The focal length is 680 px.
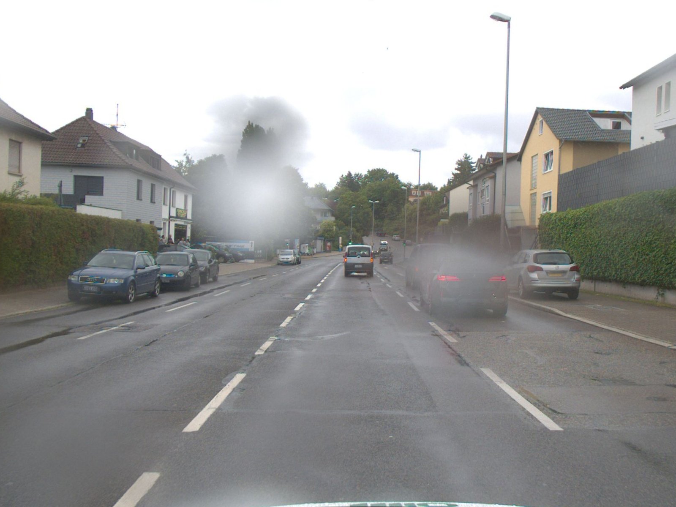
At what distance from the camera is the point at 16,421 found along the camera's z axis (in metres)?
6.24

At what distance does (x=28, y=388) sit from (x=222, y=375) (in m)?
2.15

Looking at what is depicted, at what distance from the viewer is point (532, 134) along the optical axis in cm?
5306

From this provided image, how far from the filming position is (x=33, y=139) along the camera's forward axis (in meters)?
34.6

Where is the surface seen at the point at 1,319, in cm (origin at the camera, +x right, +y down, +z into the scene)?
(-744, 139, 1548)

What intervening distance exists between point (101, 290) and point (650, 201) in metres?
15.8

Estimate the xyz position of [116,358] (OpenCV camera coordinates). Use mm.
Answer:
(-3162, 1434, 9938)

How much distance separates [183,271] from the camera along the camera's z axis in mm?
25842

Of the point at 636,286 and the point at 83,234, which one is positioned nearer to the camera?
the point at 636,286

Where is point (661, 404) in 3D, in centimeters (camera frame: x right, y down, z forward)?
(335, 149, 692)

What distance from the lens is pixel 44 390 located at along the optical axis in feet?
25.3

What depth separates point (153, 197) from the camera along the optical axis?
55.6 metres

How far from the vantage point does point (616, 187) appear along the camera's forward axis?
24.2 meters

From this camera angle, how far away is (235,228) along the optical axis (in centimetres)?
7313

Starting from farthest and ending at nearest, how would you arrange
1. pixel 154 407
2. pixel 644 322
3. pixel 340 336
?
pixel 644 322, pixel 340 336, pixel 154 407

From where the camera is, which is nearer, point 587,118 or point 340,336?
point 340,336

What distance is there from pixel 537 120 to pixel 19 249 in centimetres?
4082

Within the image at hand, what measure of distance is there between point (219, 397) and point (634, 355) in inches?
253

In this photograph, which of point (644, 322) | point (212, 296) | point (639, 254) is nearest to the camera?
point (644, 322)

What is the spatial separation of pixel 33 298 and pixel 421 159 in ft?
149

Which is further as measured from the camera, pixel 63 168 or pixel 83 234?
pixel 63 168

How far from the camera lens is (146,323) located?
572 inches

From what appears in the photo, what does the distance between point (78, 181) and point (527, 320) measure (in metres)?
40.9
